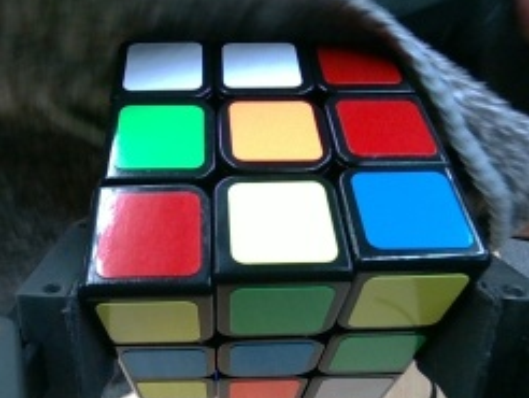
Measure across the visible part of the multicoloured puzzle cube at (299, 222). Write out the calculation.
Real size ≈ 6.1 cm
Endpoints: (93, 222), (472, 222)
Apparent size = 472 − 93 = 379 px
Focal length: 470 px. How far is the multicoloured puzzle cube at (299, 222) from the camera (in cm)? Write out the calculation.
Distance from the camera = focal length × real size / apparent size = 470 × 6.1 / 379 = 7.6 cm
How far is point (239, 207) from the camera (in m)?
0.08
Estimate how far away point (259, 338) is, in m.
0.09
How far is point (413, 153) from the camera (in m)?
0.08
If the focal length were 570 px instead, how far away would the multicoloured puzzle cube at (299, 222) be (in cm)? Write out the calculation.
Distance from the camera = focal length × real size / apparent size = 570 × 6.1 / 379 = 9.2 cm
